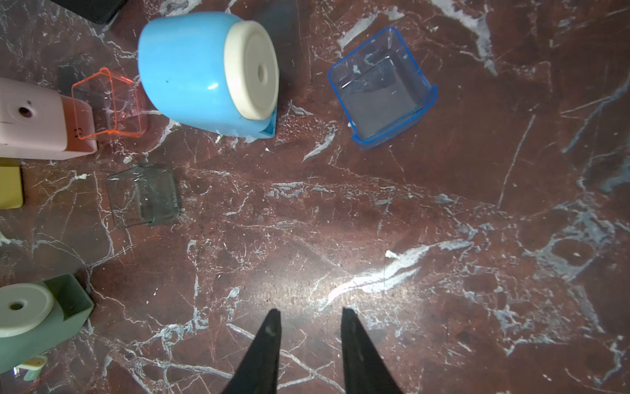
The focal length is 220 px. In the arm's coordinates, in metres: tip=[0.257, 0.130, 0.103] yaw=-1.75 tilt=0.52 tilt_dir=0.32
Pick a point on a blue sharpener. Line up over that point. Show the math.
Blue sharpener: at (204, 71)
Going straight down, the gripper lands at: (340, 257)
Gap right in the image ≈ -0.060 m
Gap up in the image ≈ 0.110 m
Image right, in the arm's axes = (cos(yaw), sin(yaw)) = (cos(-1.75), sin(-1.75)) = (-0.178, -0.984)
Image up, in the arm's axes = (-sin(yaw), cos(yaw)) = (0.984, -0.178)
Move = gap right × image right + gap up × image up = -0.060 × (-0.178, -0.984) + 0.110 × (0.984, -0.178) = (0.119, 0.039) m
Target = tip + move = (0.257, 0.130) + (0.119, 0.039) = (0.376, 0.169) m
Length of the move = √(0.119² + 0.039²) = 0.125 m
Lined up already (within 0.02 m)? 0.125 ≥ 0.02, so no
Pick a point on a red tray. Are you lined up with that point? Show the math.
Red tray: at (109, 102)
Going straight down, the gripper lands at: (340, 257)
Gap right in the image ≈ -0.257 m
Gap up in the image ≈ 0.143 m
Image right, in the arm's axes = (cos(yaw), sin(yaw)) = (cos(-1.75), sin(-1.75)) = (-0.178, -0.984)
Image up, in the arm's axes = (-sin(yaw), cos(yaw)) = (0.984, -0.178)
Move = gap right × image right + gap up × image up = -0.257 × (-0.178, -0.984) + 0.143 × (0.984, -0.178) = (0.186, 0.227) m
Target = tip + move = (0.257, 0.130) + (0.186, 0.227) = (0.443, 0.357) m
Length of the move = √(0.186² + 0.227²) = 0.293 m
Lined up (within 0.02 m)? 0.293 ≥ 0.02, so no
